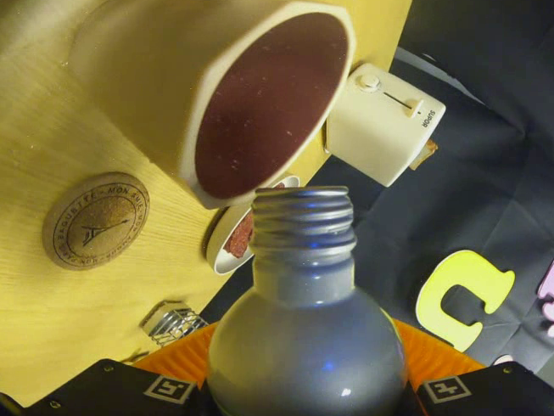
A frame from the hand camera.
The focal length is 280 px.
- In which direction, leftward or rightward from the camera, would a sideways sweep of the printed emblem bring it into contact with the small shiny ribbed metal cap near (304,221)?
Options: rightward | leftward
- rightward
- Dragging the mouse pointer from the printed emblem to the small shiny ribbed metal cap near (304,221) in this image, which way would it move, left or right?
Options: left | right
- right
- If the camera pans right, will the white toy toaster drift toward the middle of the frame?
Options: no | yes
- yes
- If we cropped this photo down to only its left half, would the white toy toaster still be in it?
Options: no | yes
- no
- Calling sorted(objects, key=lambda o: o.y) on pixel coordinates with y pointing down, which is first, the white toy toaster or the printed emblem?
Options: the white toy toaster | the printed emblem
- the white toy toaster
